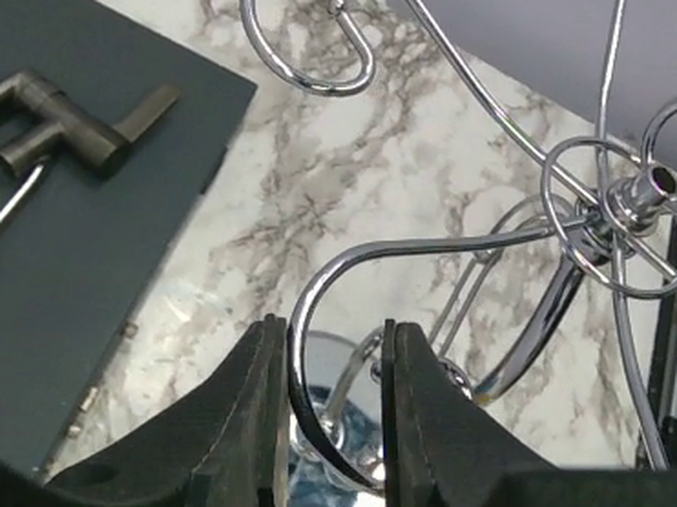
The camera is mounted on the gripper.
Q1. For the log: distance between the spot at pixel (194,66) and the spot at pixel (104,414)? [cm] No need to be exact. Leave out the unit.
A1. 25

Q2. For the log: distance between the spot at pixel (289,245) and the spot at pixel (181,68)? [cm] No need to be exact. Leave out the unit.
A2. 15

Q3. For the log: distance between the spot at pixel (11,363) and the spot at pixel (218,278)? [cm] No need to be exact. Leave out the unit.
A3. 15

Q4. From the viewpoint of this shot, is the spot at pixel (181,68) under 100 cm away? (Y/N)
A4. Y

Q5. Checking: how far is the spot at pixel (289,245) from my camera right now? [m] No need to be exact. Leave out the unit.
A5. 0.54

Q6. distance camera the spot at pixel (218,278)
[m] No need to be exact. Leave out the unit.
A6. 0.52

